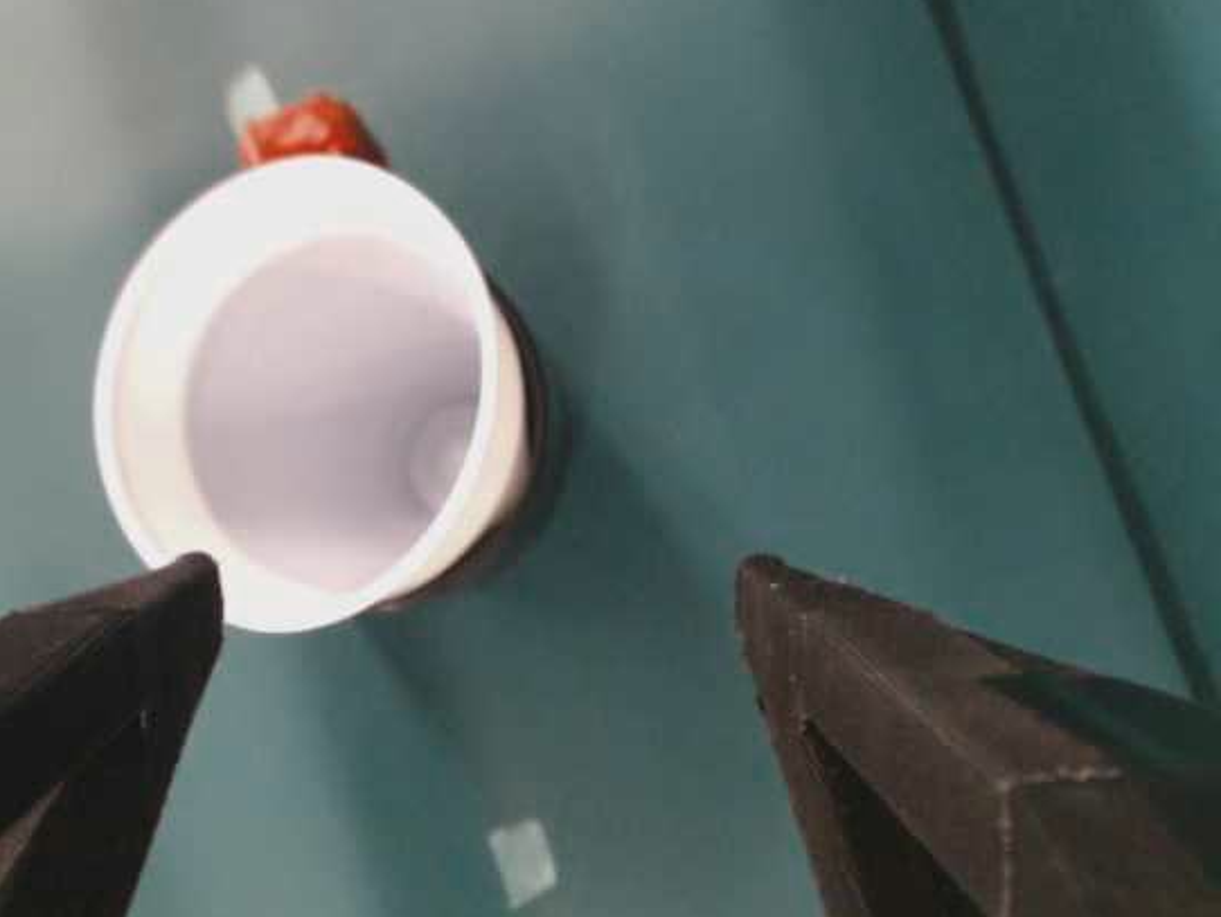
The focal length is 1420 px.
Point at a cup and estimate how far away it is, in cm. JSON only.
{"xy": [307, 393], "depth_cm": 29.4}
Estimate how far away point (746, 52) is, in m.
0.321
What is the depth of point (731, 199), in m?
0.322
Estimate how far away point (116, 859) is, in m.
0.106
